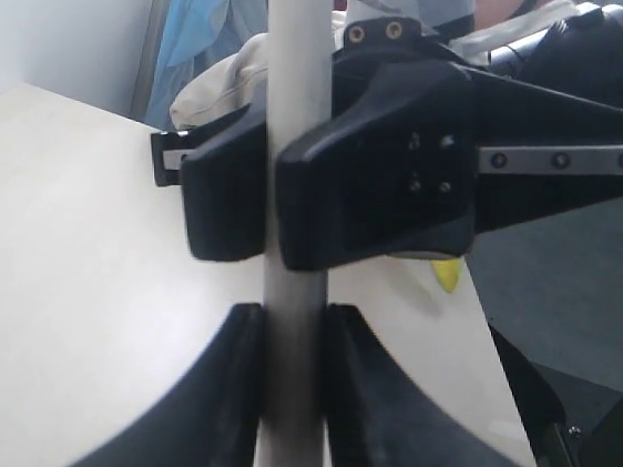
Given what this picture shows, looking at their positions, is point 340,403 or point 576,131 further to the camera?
point 576,131

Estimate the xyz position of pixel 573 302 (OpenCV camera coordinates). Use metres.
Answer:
(1.205, 0.312, 2.601)

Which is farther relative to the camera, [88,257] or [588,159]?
[88,257]

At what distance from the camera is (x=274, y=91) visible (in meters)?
0.11

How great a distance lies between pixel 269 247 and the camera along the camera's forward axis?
113 millimetres

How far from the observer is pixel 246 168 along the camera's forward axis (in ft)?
0.37

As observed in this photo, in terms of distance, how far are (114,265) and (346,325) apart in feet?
1.52

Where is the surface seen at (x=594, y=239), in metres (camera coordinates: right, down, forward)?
(1.698, 0.028, 3.371)

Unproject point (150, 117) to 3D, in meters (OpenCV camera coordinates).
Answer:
(-0.429, -0.309, 1.425)

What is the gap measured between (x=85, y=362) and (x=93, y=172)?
29.5 centimetres

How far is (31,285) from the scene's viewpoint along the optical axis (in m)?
0.47

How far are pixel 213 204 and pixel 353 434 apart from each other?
5.2cm

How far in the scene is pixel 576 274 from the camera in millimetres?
2859

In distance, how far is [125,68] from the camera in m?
1.19

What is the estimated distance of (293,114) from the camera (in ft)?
0.35

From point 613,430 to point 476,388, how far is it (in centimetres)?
12.9

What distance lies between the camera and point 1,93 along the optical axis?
0.73 metres

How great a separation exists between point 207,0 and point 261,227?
1.67 metres

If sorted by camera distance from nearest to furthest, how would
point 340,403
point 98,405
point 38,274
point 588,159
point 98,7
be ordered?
point 340,403 < point 588,159 < point 98,405 < point 38,274 < point 98,7

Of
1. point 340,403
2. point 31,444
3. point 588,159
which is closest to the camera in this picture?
point 340,403

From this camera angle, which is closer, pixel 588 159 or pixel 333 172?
pixel 333 172

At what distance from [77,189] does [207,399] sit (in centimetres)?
58.9

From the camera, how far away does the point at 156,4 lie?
1207 mm
